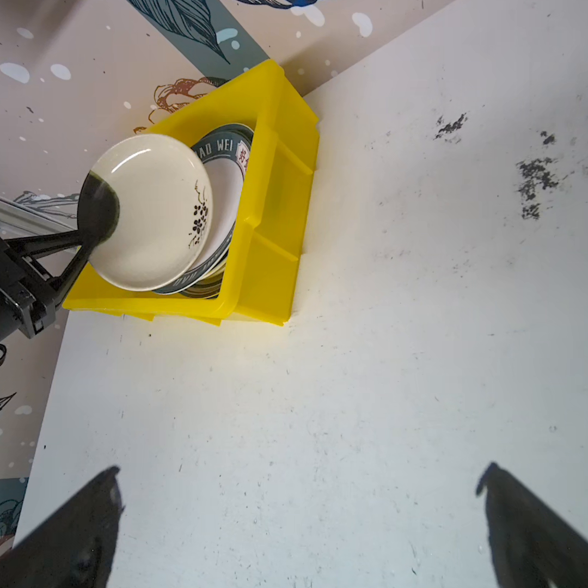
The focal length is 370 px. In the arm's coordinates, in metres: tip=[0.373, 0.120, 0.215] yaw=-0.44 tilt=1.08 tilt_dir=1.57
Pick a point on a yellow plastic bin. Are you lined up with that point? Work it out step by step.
Yellow plastic bin: pixel (281, 183)
Spot straight below the gripper: (493, 474)
Gap right in the image ~ -0.128 m
Gap up in the image ~ 0.245 m
Image right, in the arm's axes = (cos(yaw), sin(yaw)) = (cos(-0.44), sin(-0.44)) = (0.905, -0.426)
Image up, in the arm's axes = (-sin(yaw), cos(yaw)) = (0.426, 0.905)
Move = gap right * image right + gap up * image up = -0.128 * (0.905, -0.426) + 0.245 * (0.426, 0.905) = (-0.011, 0.276) m
Target = tip + move = (0.373, 0.120) + (-0.011, 0.276) = (0.362, 0.396) m
Length of the move = sqrt((-0.011)**2 + 0.276**2) = 0.276 m
Lined up (within 0.02 m)? 0.276 >= 0.02, so no
